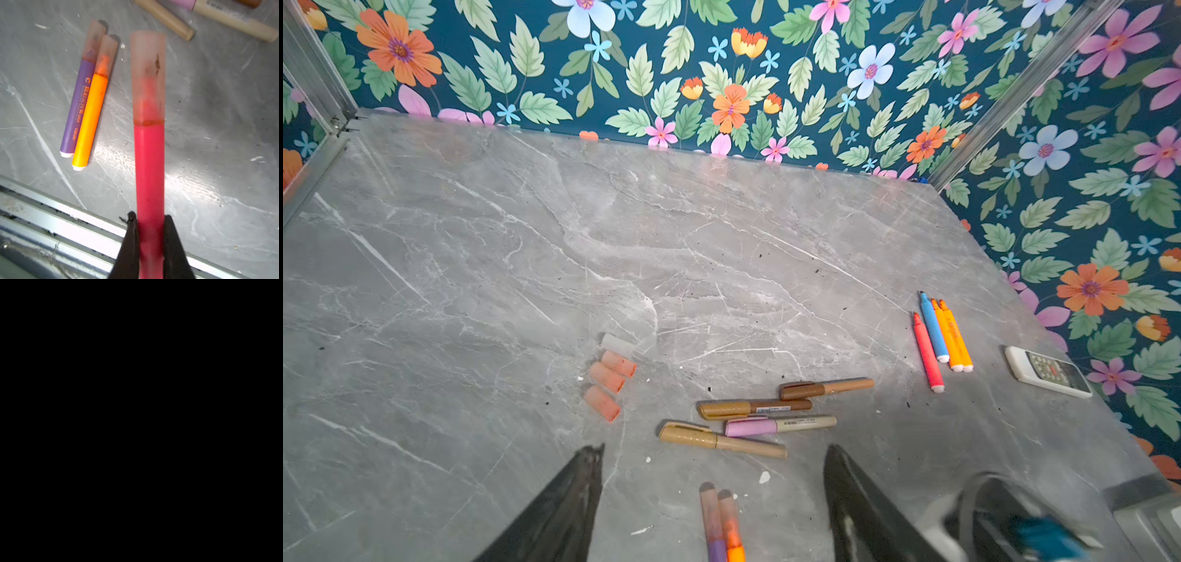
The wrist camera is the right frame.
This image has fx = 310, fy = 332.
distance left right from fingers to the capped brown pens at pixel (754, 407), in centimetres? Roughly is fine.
5 cm to the right
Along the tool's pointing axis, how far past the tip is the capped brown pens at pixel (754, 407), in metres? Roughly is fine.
0.19 m
